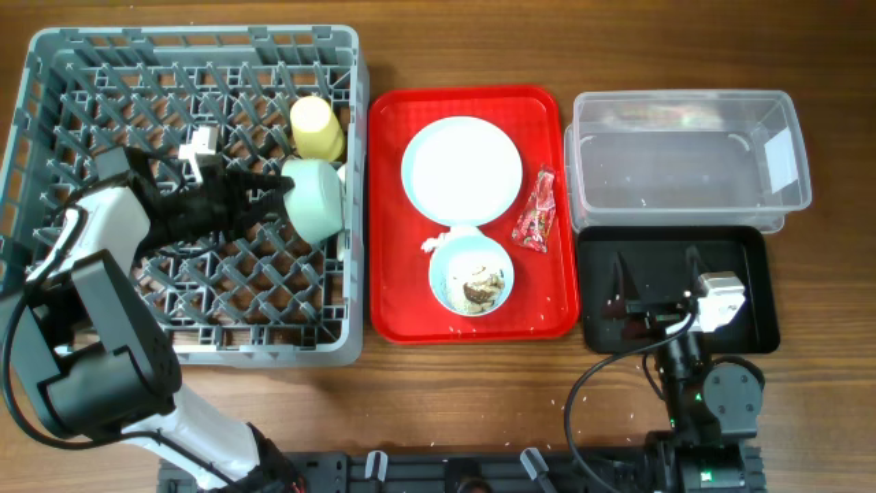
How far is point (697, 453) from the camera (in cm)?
64.7
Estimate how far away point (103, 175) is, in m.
0.712
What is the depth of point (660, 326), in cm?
67.4
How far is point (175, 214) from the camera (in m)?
0.727
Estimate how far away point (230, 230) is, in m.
0.767
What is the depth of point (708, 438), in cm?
60.6
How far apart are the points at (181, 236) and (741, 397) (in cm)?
62.6
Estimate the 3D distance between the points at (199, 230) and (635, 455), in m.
0.581
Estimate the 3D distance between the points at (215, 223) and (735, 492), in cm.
63.9
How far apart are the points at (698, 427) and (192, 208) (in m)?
0.605
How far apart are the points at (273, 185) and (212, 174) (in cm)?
8.6
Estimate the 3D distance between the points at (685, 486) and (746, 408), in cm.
10.7
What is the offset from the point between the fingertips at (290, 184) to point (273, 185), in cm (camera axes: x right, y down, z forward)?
-2.1, 0.2, -0.5
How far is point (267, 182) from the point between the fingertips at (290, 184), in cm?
3.0
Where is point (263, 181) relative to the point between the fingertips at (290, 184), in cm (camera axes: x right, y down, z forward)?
-3.0, -0.2, -1.9
